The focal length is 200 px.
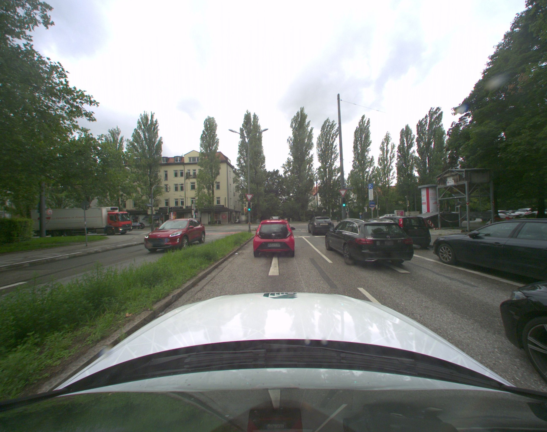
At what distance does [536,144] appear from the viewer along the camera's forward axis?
10614 mm

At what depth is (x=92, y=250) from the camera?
1113cm

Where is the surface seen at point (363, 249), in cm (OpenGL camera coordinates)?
(241, -95, -573)

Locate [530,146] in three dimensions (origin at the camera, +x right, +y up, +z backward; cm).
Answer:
(1479, 397, -1198)

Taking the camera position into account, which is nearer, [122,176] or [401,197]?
[122,176]

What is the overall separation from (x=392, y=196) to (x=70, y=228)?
2640 inches

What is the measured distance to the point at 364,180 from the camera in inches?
2119

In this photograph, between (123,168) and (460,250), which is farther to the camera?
(123,168)

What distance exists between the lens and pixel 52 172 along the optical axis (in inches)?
518

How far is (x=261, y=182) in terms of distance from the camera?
50.7 meters

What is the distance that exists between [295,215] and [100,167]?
4934 cm

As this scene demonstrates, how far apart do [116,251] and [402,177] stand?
69.3 metres

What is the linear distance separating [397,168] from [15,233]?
232 ft

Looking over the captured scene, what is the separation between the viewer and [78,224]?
85.4 ft

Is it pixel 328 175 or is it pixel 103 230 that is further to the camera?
pixel 328 175

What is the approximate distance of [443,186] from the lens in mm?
15394

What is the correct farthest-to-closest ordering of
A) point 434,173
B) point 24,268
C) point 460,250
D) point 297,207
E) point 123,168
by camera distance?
point 434,173
point 297,207
point 123,168
point 24,268
point 460,250

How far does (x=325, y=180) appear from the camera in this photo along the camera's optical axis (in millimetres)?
58853

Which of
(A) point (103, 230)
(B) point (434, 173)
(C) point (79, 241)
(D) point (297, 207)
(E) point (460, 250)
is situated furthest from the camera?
(B) point (434, 173)

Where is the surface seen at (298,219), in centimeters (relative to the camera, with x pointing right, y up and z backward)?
(615, -126, -5851)

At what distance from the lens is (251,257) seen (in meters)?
7.85

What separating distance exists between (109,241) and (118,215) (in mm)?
13366

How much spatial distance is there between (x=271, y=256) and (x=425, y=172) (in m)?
67.5
